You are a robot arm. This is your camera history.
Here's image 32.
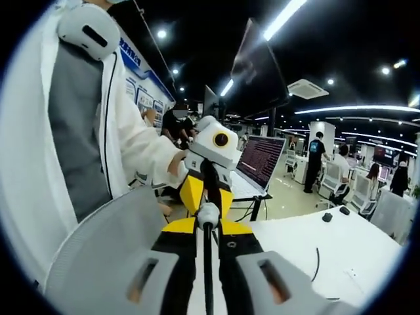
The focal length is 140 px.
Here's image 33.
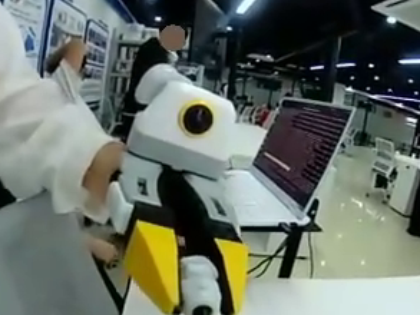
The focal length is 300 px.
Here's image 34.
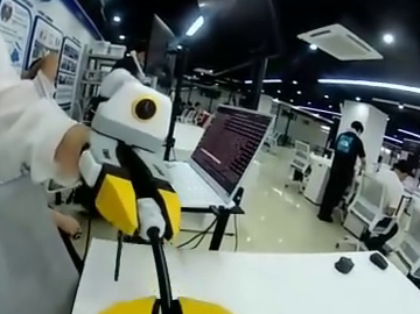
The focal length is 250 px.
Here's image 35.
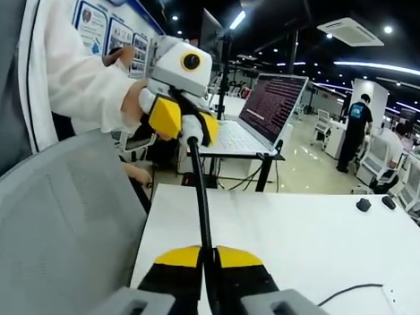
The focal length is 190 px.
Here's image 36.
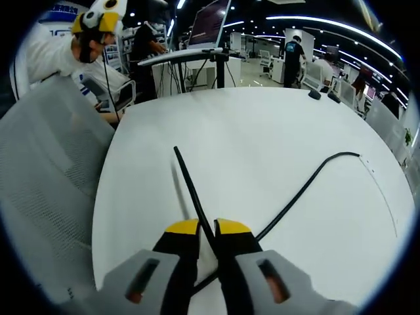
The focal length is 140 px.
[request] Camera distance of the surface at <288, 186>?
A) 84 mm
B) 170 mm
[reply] B
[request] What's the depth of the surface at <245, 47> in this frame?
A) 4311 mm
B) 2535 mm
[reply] A
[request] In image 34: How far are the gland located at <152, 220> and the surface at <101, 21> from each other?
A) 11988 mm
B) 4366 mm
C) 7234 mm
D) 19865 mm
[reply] B
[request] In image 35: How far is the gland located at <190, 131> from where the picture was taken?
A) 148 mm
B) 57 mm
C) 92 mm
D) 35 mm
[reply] A
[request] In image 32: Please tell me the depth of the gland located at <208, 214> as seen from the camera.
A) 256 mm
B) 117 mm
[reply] B
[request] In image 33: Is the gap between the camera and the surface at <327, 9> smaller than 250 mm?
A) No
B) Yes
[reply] A
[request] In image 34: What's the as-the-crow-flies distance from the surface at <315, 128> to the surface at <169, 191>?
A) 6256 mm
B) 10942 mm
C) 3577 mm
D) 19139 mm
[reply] A
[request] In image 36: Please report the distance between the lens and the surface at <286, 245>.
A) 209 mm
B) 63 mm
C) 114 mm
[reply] C
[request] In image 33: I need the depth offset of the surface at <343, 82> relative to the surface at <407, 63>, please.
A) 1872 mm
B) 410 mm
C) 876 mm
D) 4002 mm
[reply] C
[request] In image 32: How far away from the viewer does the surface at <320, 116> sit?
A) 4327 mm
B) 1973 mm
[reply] A
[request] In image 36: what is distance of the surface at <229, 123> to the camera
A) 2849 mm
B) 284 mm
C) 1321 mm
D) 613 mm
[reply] B
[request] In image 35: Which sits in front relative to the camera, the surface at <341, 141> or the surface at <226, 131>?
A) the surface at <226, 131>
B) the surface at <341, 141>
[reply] A
